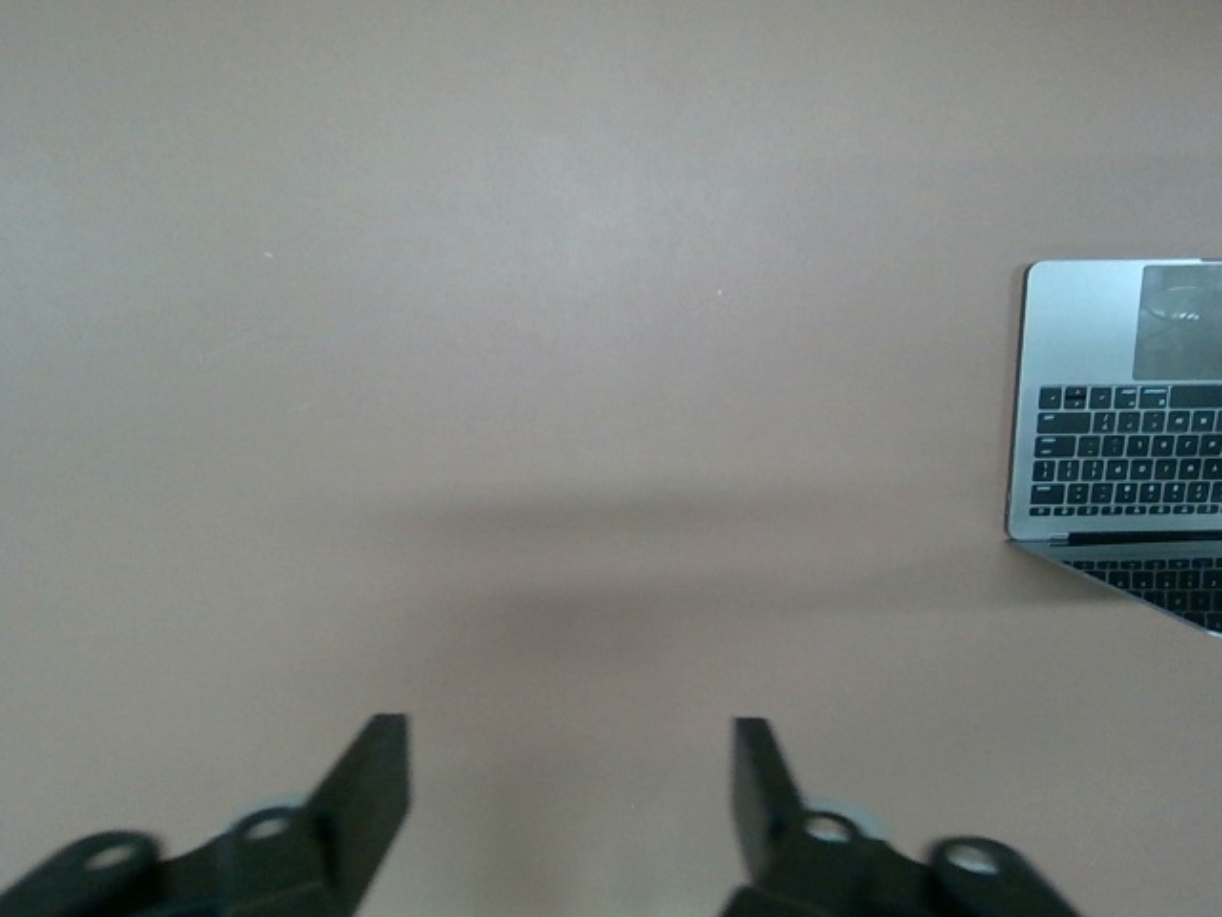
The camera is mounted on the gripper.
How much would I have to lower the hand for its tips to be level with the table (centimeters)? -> 40.3 cm
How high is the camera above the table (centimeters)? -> 55.4 cm
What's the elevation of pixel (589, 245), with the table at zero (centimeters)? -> 0.0 cm
